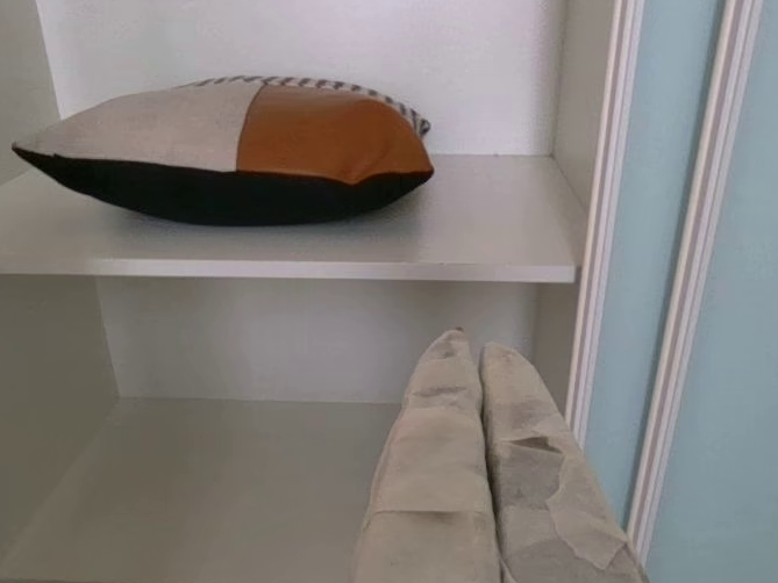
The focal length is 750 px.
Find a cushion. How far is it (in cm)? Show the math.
Position in the image: (247, 149)
Edges: (14, 150), (425, 150)
Apparent size = 425 - 14 = 411 px
True size ~ 38.6 cm
Depth = focal length * true size / apparent size = 750 * 38.6 / 411 = 70.4 cm
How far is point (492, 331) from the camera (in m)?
1.21
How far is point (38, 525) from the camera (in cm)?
101.4
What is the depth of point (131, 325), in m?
1.23
